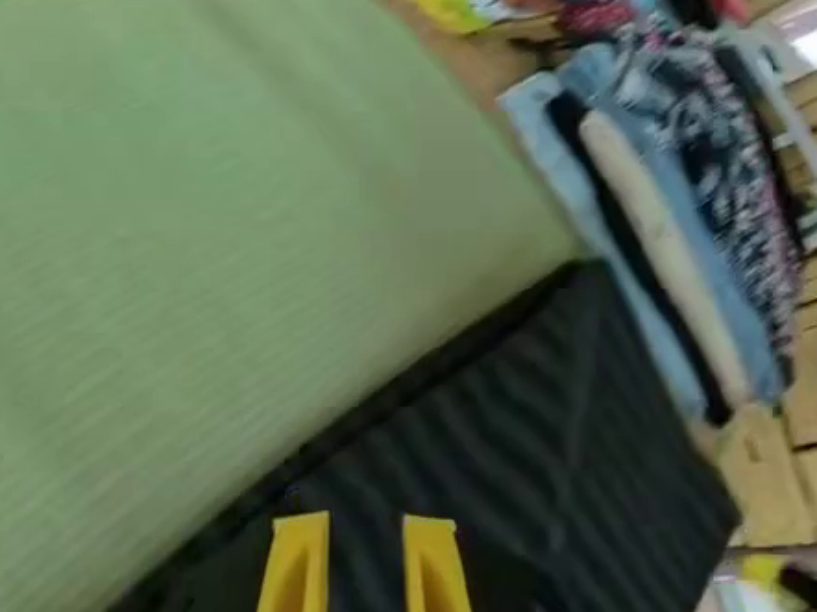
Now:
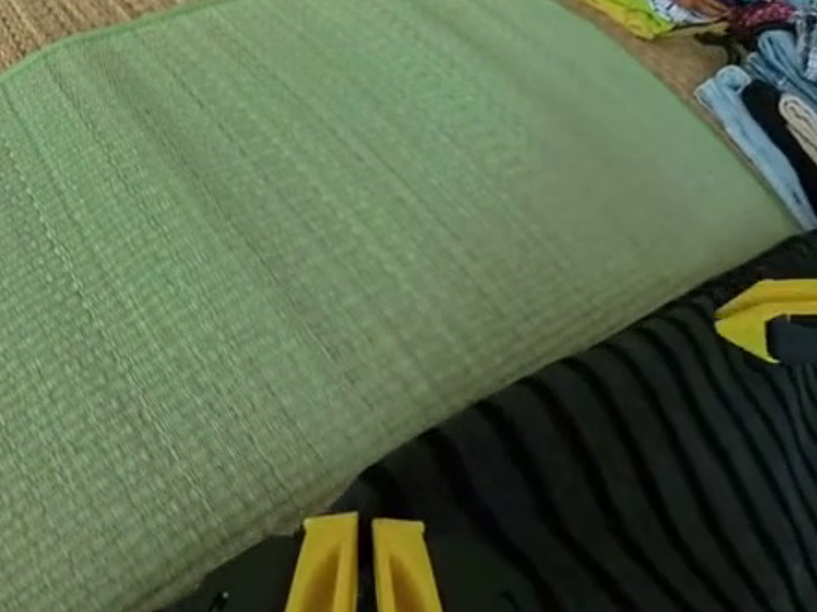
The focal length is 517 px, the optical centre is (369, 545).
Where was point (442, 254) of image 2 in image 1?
[179, 324]
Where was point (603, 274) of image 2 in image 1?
[357, 326]
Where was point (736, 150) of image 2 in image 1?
[528, 163]
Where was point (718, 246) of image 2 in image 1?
[492, 276]
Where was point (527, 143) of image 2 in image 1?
[293, 171]
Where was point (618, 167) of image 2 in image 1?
[393, 192]
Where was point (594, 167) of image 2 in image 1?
[365, 195]
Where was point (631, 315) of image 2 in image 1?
[383, 370]
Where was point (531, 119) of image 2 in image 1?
[303, 139]
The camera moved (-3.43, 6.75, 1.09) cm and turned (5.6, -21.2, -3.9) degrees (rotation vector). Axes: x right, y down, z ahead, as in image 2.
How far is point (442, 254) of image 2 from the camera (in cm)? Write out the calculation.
Match in image 1: (179, 324)
Lens distortion: too large to triangulate
Estimated depth: about 25.2 cm
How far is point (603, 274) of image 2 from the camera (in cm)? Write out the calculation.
Match in image 1: (357, 326)
Lens distortion: too large to triangulate
Estimated depth: about 27.1 cm
